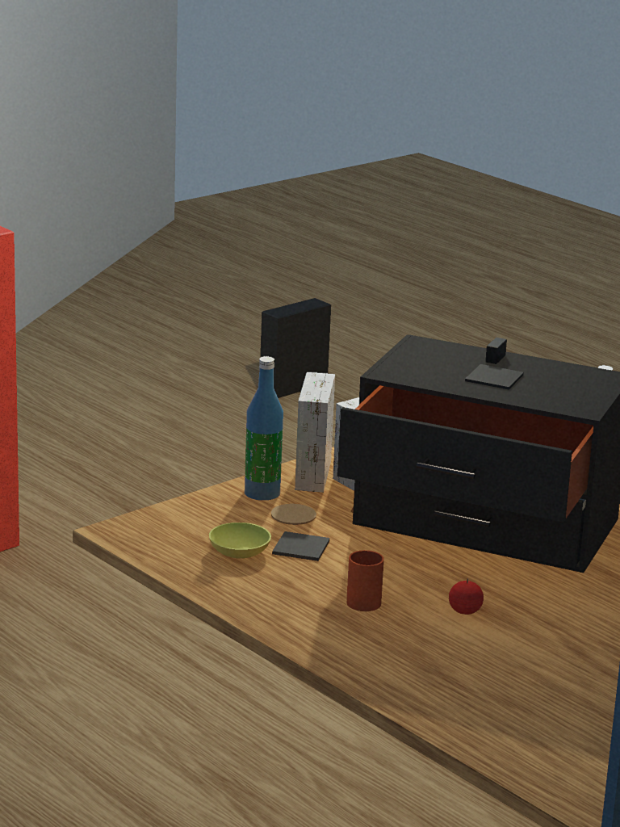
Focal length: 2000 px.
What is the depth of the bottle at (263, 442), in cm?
430.8
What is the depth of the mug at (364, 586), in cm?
377.0
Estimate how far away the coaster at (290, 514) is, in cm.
404.4
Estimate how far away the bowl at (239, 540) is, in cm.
393.3
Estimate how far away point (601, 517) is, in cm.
399.3
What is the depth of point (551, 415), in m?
3.83
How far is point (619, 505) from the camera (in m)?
4.15
